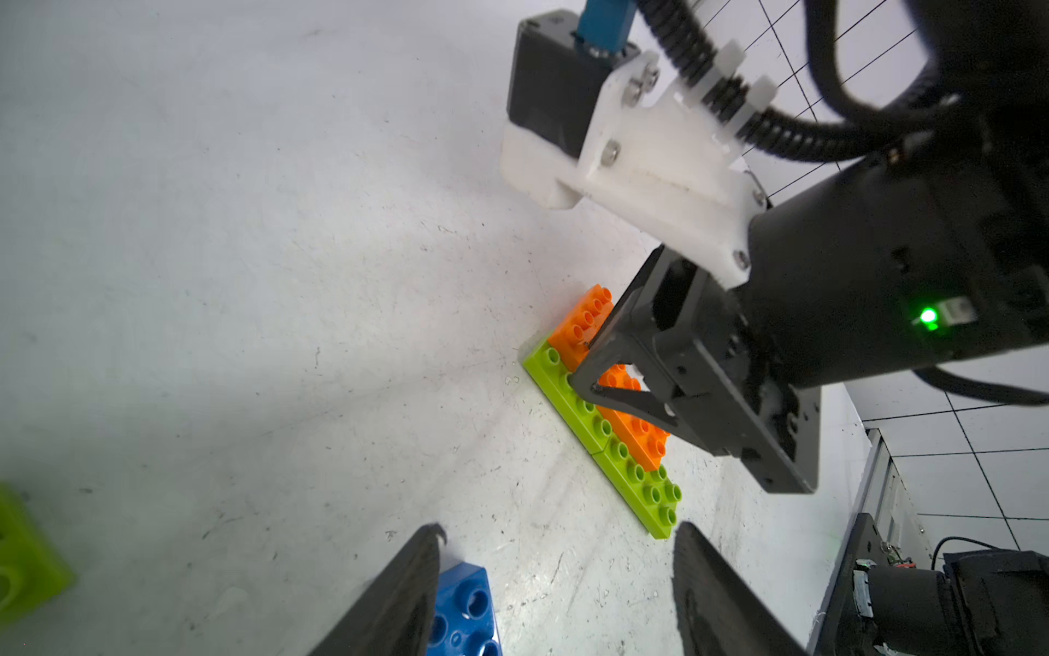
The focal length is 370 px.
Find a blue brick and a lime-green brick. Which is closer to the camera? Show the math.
Blue brick: pixel (464, 634), depth: about 12.6 cm
Lime-green brick: pixel (544, 365), depth: about 19.3 cm
Depths: 12.6 < 19.3
Answer: blue brick
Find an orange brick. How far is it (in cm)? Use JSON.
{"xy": [573, 335], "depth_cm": 19.9}
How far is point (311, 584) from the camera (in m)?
0.121
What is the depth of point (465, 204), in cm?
20.9
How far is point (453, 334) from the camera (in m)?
0.180
